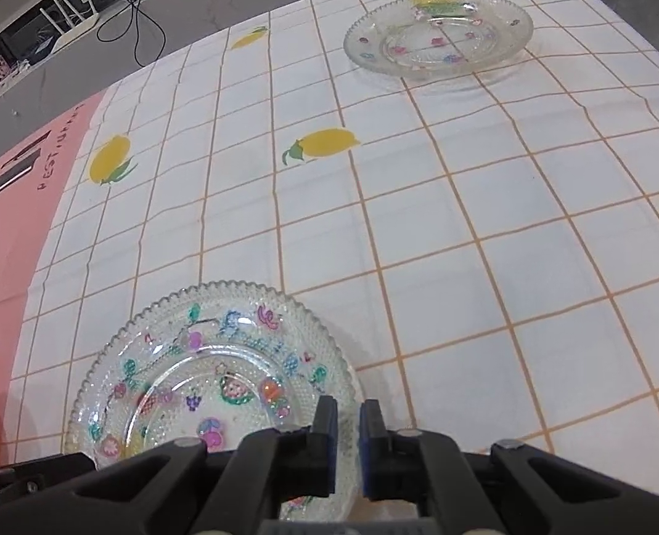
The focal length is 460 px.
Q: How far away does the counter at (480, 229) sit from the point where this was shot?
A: Its depth is about 21.6 cm.
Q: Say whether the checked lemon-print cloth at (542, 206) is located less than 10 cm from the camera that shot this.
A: No.
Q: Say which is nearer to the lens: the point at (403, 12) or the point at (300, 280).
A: Going with the point at (300, 280).
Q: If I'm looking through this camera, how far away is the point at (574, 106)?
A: Close to 24.7 cm.
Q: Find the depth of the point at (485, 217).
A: Roughly 22.0 cm from the viewpoint.
